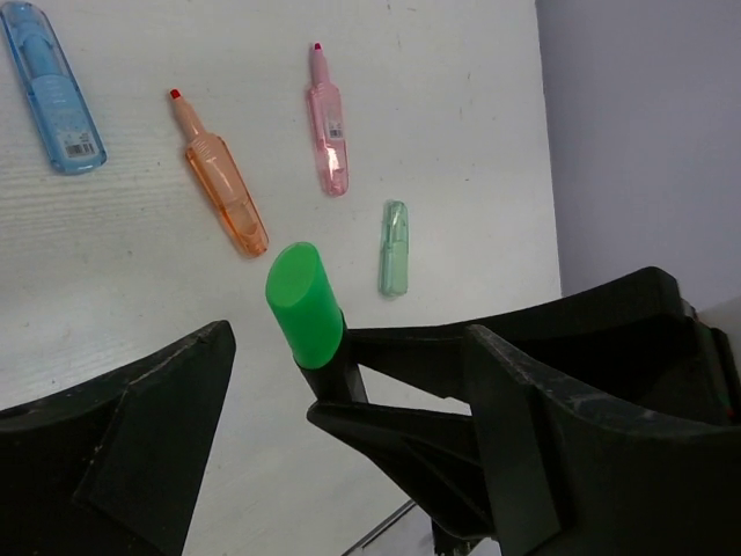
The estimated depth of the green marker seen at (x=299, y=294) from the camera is 126 mm.
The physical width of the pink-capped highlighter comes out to 24 mm.
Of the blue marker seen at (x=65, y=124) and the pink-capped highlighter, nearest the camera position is the blue marker.
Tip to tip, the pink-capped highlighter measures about 117 mm.
